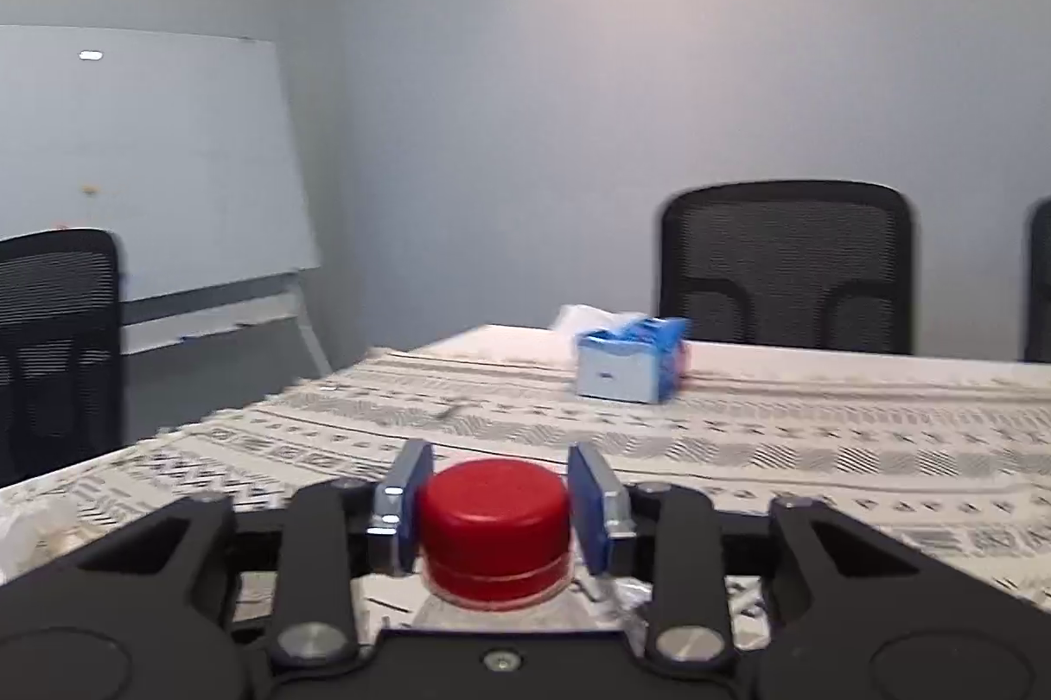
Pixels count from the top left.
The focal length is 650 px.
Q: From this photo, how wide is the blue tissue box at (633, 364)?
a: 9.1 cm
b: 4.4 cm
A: a
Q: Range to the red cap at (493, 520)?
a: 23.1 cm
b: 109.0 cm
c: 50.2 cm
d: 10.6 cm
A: d
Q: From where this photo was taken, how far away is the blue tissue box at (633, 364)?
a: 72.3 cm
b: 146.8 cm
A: a
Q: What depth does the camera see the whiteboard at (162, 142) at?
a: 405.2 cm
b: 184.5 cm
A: b
